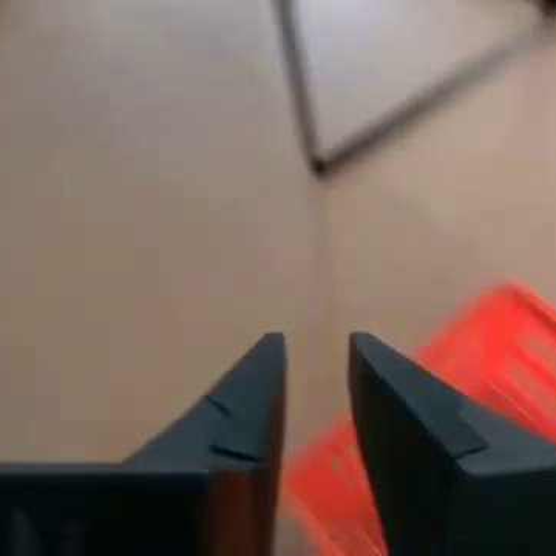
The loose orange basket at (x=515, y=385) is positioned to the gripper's right.
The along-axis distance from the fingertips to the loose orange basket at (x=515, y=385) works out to 0.080 m.
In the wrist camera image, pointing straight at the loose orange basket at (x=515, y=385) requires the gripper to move down.
